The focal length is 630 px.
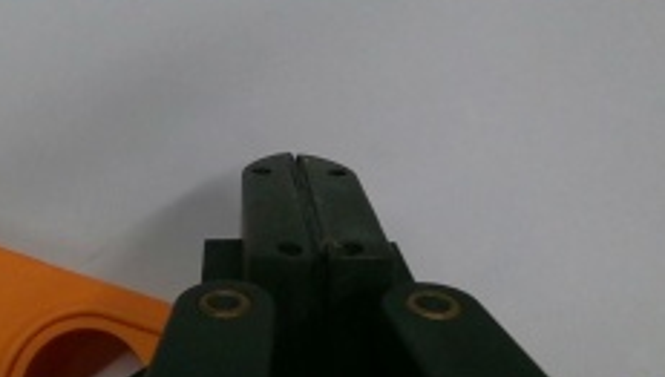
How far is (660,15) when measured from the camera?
6.62 inches

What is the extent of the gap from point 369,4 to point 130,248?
77 mm

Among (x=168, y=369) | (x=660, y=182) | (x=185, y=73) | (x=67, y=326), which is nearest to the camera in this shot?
(x=168, y=369)

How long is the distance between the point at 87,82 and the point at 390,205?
0.063 meters

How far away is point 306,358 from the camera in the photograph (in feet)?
0.253

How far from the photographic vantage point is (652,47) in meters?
0.163

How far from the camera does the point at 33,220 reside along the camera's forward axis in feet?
0.336

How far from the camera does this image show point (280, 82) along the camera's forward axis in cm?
12.8

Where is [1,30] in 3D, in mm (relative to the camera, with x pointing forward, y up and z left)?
(114, 31, 64)

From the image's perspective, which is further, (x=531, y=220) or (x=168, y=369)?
(x=531, y=220)

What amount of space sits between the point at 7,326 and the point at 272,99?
2.63 inches

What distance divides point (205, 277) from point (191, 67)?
2.20 inches

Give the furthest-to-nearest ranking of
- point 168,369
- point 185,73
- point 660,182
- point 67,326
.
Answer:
point 660,182 → point 185,73 → point 67,326 → point 168,369

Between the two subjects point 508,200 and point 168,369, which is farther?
point 508,200

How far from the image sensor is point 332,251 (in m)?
0.078

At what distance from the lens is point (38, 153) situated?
0.351ft

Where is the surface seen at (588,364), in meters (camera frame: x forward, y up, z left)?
(0.124, -0.034, -0.048)

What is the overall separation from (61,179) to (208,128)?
29 mm

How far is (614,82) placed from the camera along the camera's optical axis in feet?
0.508

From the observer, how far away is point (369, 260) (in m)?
0.078

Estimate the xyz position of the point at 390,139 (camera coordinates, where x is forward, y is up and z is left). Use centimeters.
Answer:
(13.1, 1.0, -1.1)

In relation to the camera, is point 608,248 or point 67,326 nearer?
point 67,326

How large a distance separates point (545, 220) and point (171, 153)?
0.253 ft
